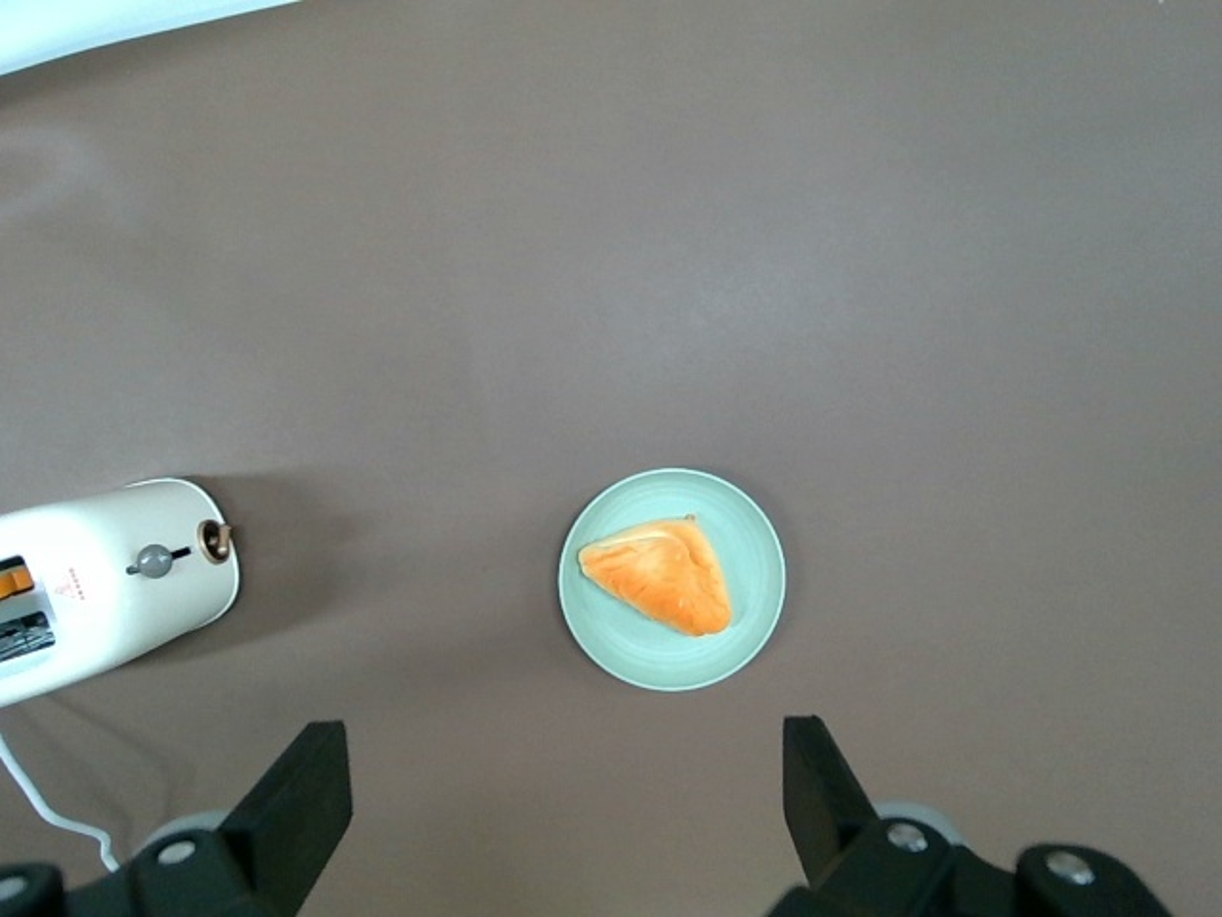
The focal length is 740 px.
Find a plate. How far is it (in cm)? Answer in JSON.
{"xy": [646, 654], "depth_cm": 66.0}
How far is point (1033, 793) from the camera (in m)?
0.688
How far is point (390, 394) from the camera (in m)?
0.656
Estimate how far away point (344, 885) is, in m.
0.693
